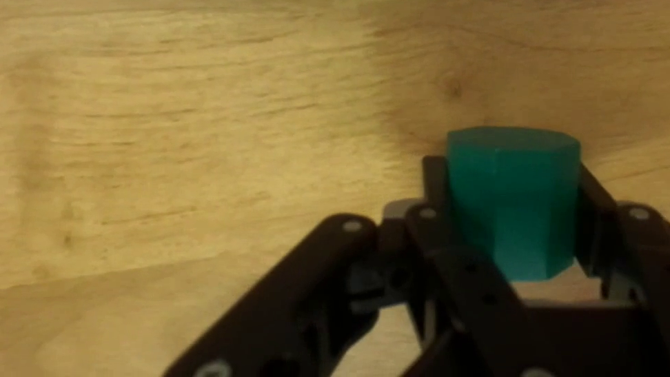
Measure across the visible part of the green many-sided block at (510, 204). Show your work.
Physical size ≈ 3.4 cm
Endpoints: (453, 204), (576, 204)
Size in pixels = 576 - 453 = 123 px
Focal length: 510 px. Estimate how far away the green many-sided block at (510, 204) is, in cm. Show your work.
Depth = focal length × physical size / size in pixels = 510 × 3.4 / 123 = 14.1 cm
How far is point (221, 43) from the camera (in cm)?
16.4
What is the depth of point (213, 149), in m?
0.170
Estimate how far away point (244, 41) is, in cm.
16.4
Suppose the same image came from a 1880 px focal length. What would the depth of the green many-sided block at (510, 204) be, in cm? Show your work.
Depth = focal length × physical size / size in pixels = 1880 × 3.4 / 123 = 52.0 cm
